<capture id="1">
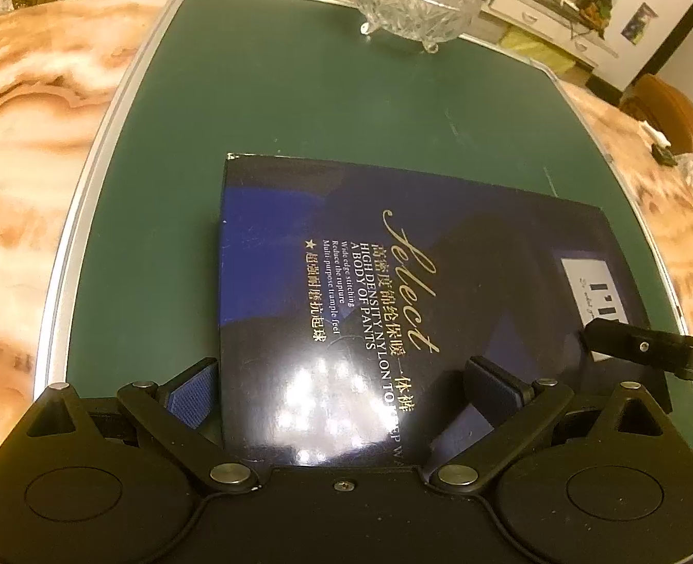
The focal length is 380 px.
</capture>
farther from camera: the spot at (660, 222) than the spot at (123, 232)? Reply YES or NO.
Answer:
YES
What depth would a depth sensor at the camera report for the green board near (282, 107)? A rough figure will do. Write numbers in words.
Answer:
Eleven inches
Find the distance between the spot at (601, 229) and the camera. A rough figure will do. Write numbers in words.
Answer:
Nine inches
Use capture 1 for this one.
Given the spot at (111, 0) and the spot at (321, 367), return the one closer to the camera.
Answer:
The spot at (321, 367)
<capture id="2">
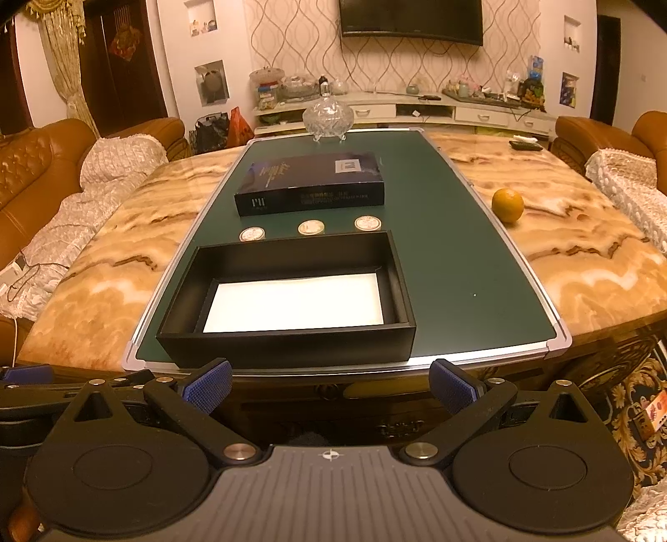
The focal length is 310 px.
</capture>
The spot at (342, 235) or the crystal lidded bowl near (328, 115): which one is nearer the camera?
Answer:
The spot at (342, 235)
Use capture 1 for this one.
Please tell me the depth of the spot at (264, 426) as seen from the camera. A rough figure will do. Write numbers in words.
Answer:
Five inches
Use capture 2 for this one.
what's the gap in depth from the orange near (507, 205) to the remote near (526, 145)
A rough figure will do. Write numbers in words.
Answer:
Fourteen inches
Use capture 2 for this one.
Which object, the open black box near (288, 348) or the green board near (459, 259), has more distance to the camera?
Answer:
The green board
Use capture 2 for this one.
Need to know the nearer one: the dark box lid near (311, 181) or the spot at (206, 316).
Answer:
The spot at (206, 316)
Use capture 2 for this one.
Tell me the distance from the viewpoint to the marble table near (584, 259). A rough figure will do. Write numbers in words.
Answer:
Seventeen inches
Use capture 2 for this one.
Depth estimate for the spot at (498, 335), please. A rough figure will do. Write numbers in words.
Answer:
Thirteen inches
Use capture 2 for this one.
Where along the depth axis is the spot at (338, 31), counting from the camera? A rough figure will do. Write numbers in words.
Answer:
Sixty-seven inches
